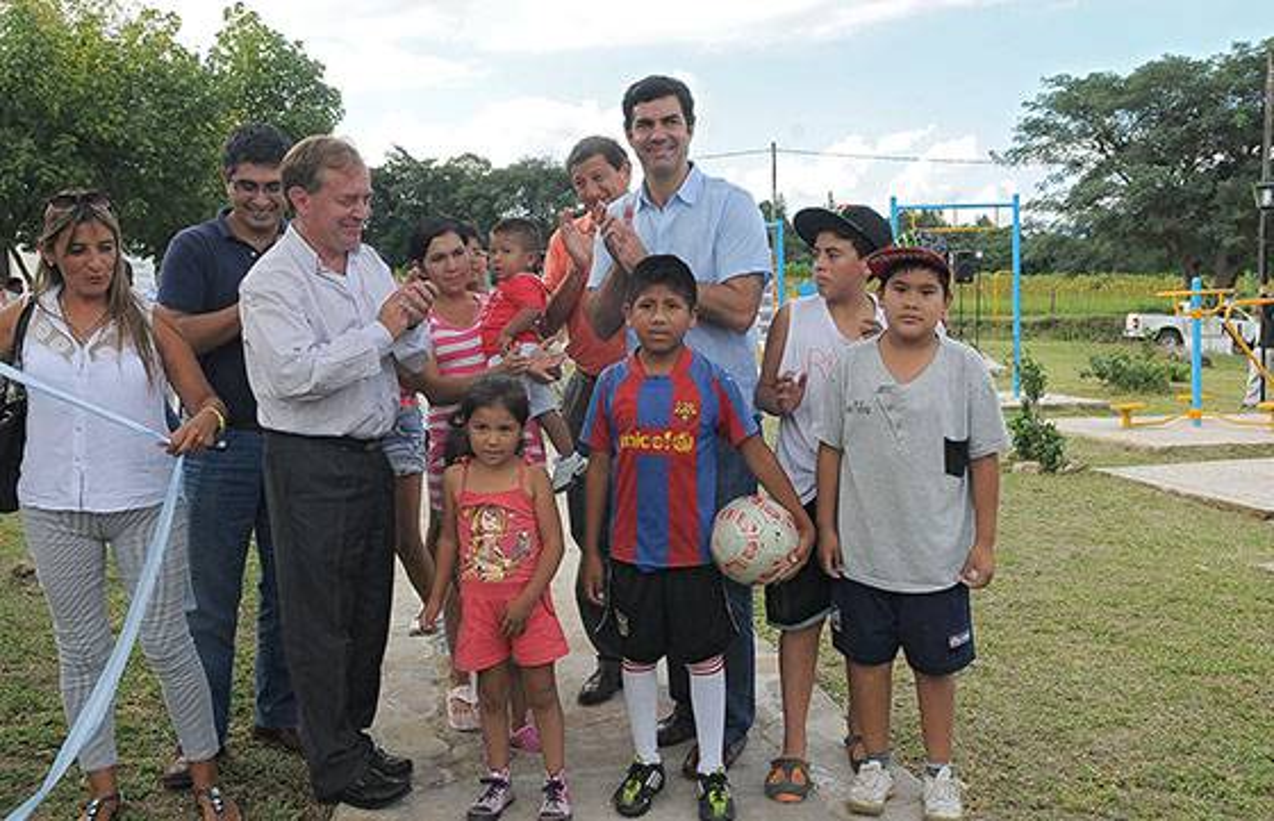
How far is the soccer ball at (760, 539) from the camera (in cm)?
328.1
